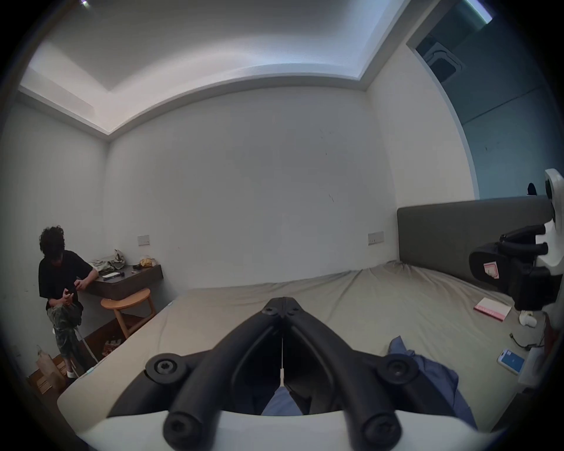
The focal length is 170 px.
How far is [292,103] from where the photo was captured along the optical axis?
129.2 centimetres

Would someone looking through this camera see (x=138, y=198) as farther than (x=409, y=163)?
Yes

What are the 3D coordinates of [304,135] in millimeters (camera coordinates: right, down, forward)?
(190, -783, 1302)

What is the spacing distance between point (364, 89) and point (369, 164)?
950 millimetres

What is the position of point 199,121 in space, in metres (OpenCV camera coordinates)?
(-0.802, -1.015, 1.272)

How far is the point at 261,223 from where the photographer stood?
4.279 ft

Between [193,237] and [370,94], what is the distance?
229.1 centimetres

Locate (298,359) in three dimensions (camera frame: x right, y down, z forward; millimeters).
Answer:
(9, 72, 71)

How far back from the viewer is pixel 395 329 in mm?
513

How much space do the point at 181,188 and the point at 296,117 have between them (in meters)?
1.21

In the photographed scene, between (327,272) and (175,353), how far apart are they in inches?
47.42

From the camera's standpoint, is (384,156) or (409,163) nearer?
(409,163)

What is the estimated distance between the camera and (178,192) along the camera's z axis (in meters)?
1.28

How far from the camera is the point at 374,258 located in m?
1.34

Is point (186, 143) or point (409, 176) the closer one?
point (409, 176)

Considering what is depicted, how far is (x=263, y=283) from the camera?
131.5 centimetres

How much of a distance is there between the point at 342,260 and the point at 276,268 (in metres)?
0.56

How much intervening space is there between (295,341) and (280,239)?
123.8 cm

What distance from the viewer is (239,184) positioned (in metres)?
1.29

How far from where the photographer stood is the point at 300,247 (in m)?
1.32

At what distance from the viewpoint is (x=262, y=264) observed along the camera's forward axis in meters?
1.31
